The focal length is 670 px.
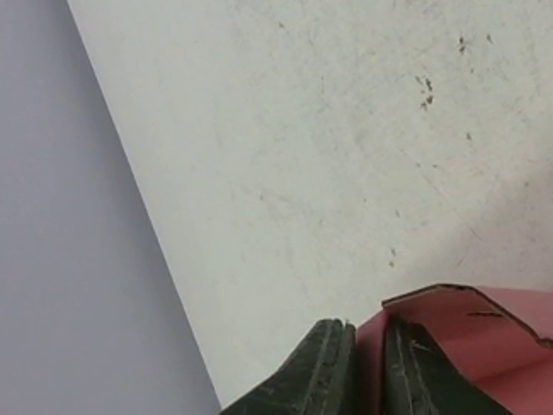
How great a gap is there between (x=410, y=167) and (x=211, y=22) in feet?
0.580

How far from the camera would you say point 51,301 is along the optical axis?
0.661 metres

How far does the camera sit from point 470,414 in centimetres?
8.4

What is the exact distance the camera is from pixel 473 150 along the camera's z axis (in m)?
0.205

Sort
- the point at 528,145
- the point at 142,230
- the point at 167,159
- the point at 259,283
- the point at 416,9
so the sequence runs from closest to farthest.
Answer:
the point at 528,145
the point at 416,9
the point at 259,283
the point at 167,159
the point at 142,230

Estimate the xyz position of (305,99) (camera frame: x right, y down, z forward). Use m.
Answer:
(0.013, -0.048, 0.299)

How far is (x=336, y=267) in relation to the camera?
1.058ft

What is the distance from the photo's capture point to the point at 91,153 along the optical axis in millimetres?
695

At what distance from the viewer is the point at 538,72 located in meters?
0.172

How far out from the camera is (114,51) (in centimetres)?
58.1

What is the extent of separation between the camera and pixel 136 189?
701mm

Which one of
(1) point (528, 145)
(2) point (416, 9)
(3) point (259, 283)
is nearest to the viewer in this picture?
(1) point (528, 145)

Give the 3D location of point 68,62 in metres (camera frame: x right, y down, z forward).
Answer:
(-0.204, -0.144, 0.704)

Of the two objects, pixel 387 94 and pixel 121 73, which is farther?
pixel 121 73

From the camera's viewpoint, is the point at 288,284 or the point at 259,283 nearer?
the point at 288,284

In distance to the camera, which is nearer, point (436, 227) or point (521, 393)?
point (521, 393)

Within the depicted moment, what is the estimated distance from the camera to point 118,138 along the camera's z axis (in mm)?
705

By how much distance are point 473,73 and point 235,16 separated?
0.174 metres

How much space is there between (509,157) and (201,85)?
0.258 m

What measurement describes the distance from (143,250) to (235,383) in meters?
0.189

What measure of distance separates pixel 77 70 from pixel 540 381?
0.610 metres

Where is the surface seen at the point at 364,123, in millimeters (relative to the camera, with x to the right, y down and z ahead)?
(35, -33, 260)

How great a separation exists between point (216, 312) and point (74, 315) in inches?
7.26
